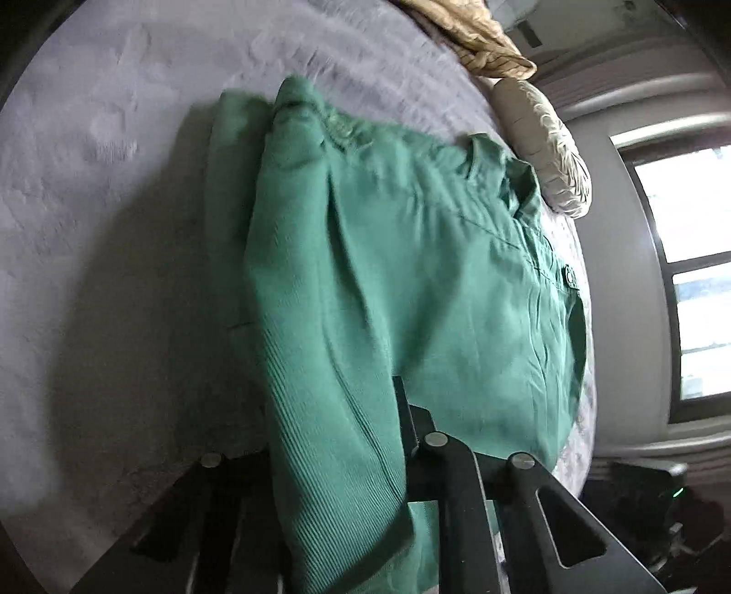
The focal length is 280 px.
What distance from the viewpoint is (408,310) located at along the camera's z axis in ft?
0.520

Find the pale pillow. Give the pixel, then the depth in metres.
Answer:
[543, 146], 0.397 metres

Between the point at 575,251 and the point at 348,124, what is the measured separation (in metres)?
0.711

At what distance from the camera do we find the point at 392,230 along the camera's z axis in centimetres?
16.2

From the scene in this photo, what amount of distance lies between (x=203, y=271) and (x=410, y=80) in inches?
11.25

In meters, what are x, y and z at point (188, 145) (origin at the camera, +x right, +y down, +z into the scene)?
(-0.093, -0.086, 0.106)

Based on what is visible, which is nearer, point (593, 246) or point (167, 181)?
point (167, 181)

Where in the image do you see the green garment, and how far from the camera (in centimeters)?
(411,283), 16.3 centimeters

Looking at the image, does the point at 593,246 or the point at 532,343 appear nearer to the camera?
the point at 532,343

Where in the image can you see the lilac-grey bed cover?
(114, 205)

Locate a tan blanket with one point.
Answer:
[465,41]

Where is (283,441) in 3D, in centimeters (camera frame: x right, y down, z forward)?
(-2.1, 3.2, 6.3)

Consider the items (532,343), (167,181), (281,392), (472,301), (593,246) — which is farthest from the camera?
(593,246)

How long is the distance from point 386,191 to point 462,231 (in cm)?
6.4

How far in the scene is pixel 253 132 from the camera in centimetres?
11.7

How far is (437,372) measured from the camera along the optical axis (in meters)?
0.158

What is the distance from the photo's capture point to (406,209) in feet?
0.559

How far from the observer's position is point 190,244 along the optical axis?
11.0 cm

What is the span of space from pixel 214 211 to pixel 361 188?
0.280 feet

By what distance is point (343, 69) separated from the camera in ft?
0.537

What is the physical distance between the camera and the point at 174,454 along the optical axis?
93 mm
